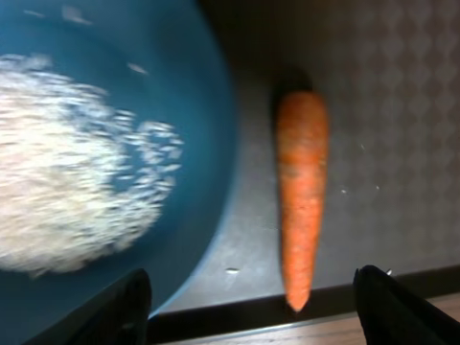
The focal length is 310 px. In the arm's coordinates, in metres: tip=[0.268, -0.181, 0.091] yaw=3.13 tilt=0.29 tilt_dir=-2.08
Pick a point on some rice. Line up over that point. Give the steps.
Rice: pixel (31, 182)
Going straight down, the gripper lands at: (229, 195)
Offset right in the picture ≈ -0.107 m
Offset up in the picture ≈ 0.013 m
Picture right, in the arm's axes = (cos(yaw), sin(yaw)) = (cos(3.13), sin(3.13)) = (-1.000, 0.012)
Picture up, in the arm's axes = (-sin(yaw), cos(yaw)) = (-0.012, -1.000)
Move = offset right · picture right + offset up · picture up = -0.107 · (-1.000, 0.012) + 0.013 · (-0.012, -1.000) = (0.107, -0.014) m
New position = tip + move = (0.268, -0.181) + (0.107, -0.014) = (0.375, -0.195) m
Length of the move = √(0.107² + (-0.014)²) = 0.108 m
Lined up already (within 0.02 m)? 0.108 ≥ 0.02, so no
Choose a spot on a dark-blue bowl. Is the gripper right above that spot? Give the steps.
Dark-blue bowl: pixel (203, 144)
Going straight down, the gripper lands at: (229, 195)
Offset right in the picture ≈ -0.014 m
Offset up in the picture ≈ 0.034 m
Picture right, in the arm's axes = (cos(yaw), sin(yaw)) = (cos(3.13), sin(3.13)) = (-1.000, 0.012)
Picture up, in the arm's axes = (-sin(yaw), cos(yaw)) = (-0.012, -1.000)
Move = offset right · picture right + offset up · picture up = -0.014 · (-1.000, 0.012) + 0.034 · (-0.012, -1.000) = (0.014, -0.034) m
New position = tip + move = (0.268, -0.181) + (0.014, -0.034) = (0.282, -0.215) m
Length of the move = √(0.014² + (-0.034)²) = 0.037 m
Lined up (within 0.02 m)? 0.037 ≥ 0.02, so no
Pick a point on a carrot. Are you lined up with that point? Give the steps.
Carrot: pixel (301, 192)
Going straight down, the gripper lands at: (229, 195)
Offset right in the picture ≈ 0.038 m
Offset up in the picture ≈ 0.007 m
Picture right, in the arm's axes = (cos(yaw), sin(yaw)) = (cos(3.13), sin(3.13)) = (-1.000, 0.012)
Picture up, in the arm's axes = (-sin(yaw), cos(yaw)) = (-0.012, -1.000)
Move = offset right · picture right + offset up · picture up = 0.038 · (-1.000, 0.012) + 0.007 · (-0.012, -1.000) = (-0.038, -0.007) m
New position = tip + move = (0.268, -0.181) + (-0.038, -0.007) = (0.230, -0.188) m
Length of the move = √((-0.038)² + (-0.007)²) = 0.039 m
Lined up (within 0.02 m)? 0.039 ≥ 0.02, so no
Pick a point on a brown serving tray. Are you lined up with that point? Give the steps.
Brown serving tray: pixel (424, 144)
Going straight down, the gripper lands at: (229, 195)
Offset right in the picture ≈ 0.125 m
Offset up in the picture ≈ 0.031 m
Picture right, in the arm's axes = (cos(yaw), sin(yaw)) = (cos(3.13), sin(3.13)) = (-1.000, 0.012)
Picture up, in the arm's axes = (-sin(yaw), cos(yaw)) = (-0.012, -1.000)
Move = offset right · picture right + offset up · picture up = 0.125 · (-1.000, 0.012) + 0.031 · (-0.012, -1.000) = (-0.125, -0.029) m
New position = tip + move = (0.268, -0.181) + (-0.125, -0.029) = (0.143, -0.210) m
Length of the move = √((-0.125)² + (-0.029)²) = 0.128 m
Lined up (within 0.02 m)? 0.128 ≥ 0.02, so no
